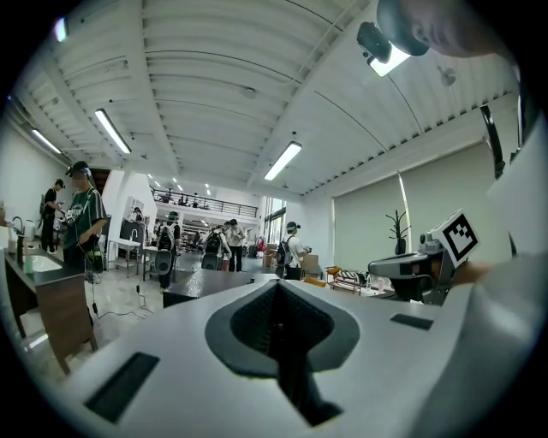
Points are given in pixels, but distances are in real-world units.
I want to know how far pixel (333, 126) is from pixel (308, 222). Roughly is fine. Tell me briefly. Answer: Around 264 cm, point to point.
Taking pixel (331, 243) as the reference, how far behind it is pixel (308, 222) in depth? Roughly is fine. Tell me briefly. Answer: I'd say 71 cm.
Does the camera see pixel (333, 126) at a greater distance than pixel (347, 175)? Reply YES or NO. Answer: NO.
From where the camera stands, is pixel (354, 281) or pixel (328, 243) closer? Tell me briefly. Answer: Closer: pixel (354, 281)
Guess how far pixel (236, 247) is from the lens. Roughly is fine. Tell me briefly. Answer: It's 312 cm away.
how far away is pixel (347, 175) from pixel (328, 243)
Roughly is fine. Tell me briefly. Answer: About 164 cm.
Please determine how far apart pixel (236, 247) and pixel (354, 281) are. Roughly is fine. Tell me briefly. Answer: About 264 cm, straight-line.
